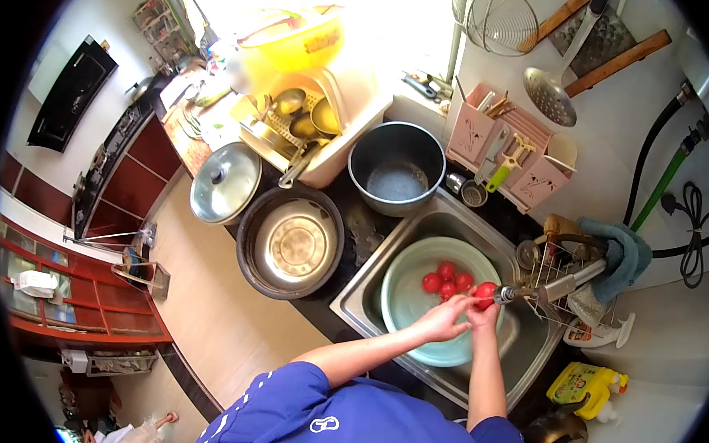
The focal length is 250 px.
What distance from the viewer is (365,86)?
502 millimetres

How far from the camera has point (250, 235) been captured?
2.042 feet

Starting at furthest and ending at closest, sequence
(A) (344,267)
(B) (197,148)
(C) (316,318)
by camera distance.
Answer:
(B) (197,148) → (C) (316,318) → (A) (344,267)

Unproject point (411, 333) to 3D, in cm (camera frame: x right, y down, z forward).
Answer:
(9.3, 18.6, 36.9)

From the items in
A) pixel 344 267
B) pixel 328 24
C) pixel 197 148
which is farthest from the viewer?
pixel 197 148

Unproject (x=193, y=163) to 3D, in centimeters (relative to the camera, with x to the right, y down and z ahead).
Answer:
(-65.4, -23.3, 81.2)

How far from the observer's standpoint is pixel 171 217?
1.824m

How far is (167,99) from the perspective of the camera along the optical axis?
107.6cm

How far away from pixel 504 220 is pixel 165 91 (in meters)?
2.035

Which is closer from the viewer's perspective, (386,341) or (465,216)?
(386,341)

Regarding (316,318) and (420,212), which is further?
(316,318)

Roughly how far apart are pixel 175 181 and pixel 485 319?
2.398 meters

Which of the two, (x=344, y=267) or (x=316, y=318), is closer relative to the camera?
(x=344, y=267)

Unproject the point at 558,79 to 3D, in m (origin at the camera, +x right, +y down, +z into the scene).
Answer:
(0.268, -0.196, 0.197)

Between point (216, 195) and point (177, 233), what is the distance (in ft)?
5.009

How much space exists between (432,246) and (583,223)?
0.472 meters

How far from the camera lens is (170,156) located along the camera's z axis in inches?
61.64

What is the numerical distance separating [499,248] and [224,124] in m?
1.004

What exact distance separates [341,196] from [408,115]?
0.306 m

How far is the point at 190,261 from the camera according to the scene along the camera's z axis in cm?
167.4

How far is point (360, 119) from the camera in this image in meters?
0.556

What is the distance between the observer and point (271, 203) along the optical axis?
633mm

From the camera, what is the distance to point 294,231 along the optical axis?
25.98 inches
